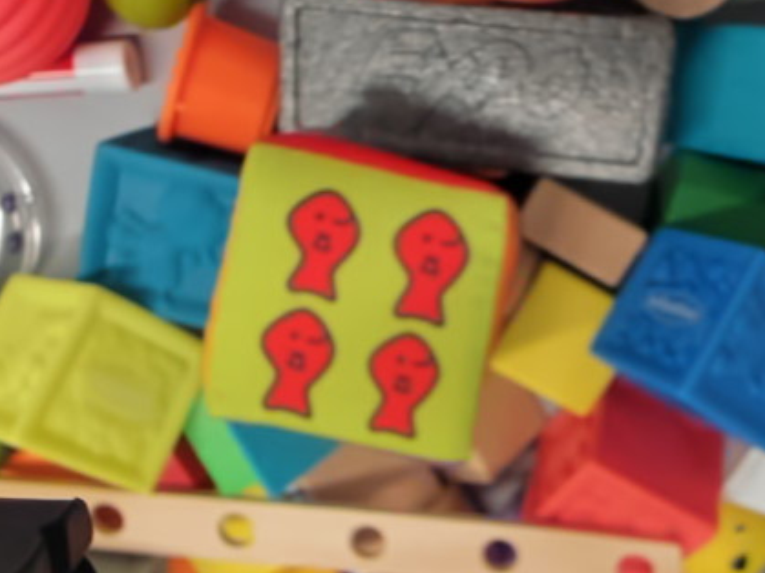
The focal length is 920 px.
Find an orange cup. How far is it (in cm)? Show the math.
Pixel: (220, 81)
Endpoints: (209, 146), (241, 28)
Size in pixels = √((241 − 209)² + (146 − 28)²) = 122 px
Actual size ≈ 4.2 cm
Depth = focal length × actual size / size in pixels = 920 × 4.2 / 122 = 31.7 cm
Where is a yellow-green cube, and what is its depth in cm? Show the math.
Pixel: (362, 300)
Endpoints: (328, 436), (391, 159)
Size in pixels = √((391 − 328)² + (436 − 159)²) = 284 px
Actual size ≈ 7.9 cm
Depth = focal length × actual size / size in pixels = 920 × 7.9 / 284 = 25.6 cm
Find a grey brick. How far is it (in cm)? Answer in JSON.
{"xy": [482, 81], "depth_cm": 29.5}
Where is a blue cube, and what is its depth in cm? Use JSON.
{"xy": [738, 333], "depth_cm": 28.9}
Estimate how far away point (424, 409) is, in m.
0.26
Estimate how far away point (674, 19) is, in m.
0.33
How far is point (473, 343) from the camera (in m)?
0.26
